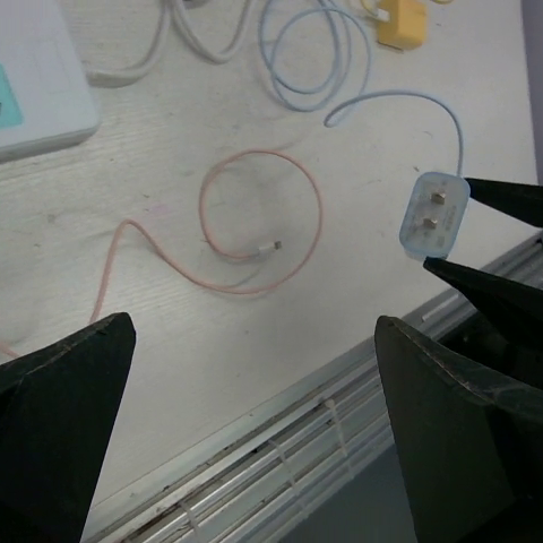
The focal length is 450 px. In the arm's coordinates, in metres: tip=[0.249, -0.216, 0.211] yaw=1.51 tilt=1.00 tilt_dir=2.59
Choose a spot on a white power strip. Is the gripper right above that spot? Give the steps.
White power strip: pixel (3, 93)
Going straight down, the gripper lands at: (95, 289)
Error right in the image ~ -0.057 m
Error up in the image ~ 0.113 m
Image right, in the arm's axes = (cos(yaw), sin(yaw)) = (cos(1.51), sin(1.51)) = (0.061, 0.998)
Image up, in the arm's axes = (-sin(yaw), cos(yaw)) = (-0.998, 0.061)
Move = error right * image right + error up * image up = -0.057 * (0.061, 0.998) + 0.113 * (-0.998, 0.061) = (-0.116, -0.050) m
Target = tip + move = (0.249, -0.216) + (-0.116, -0.050) = (0.133, -0.266) m
Length of the move = sqrt((-0.116)**2 + (-0.050)**2) = 0.126 m
Lined up (within 0.02 m)? 0.126 >= 0.02, so no
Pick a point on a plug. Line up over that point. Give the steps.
Plug: pixel (404, 31)
Going straight down, the gripper lands at: (95, 289)
Error right in the image ~ 0.279 m
Error up in the image ~ 0.239 m
Image right, in the arm's axes = (cos(yaw), sin(yaw)) = (cos(1.51), sin(1.51)) = (0.061, 0.998)
Image up, in the arm's axes = (-sin(yaw), cos(yaw)) = (-0.998, 0.061)
Move = error right * image right + error up * image up = 0.279 * (0.061, 0.998) + 0.239 * (-0.998, 0.061) = (-0.222, 0.293) m
Target = tip + move = (0.249, -0.216) + (-0.222, 0.293) = (0.027, 0.077) m
Length of the move = sqrt((-0.222)**2 + 0.293**2) = 0.368 m
Already lined up (within 0.02 m)? 0.368 >= 0.02, so no
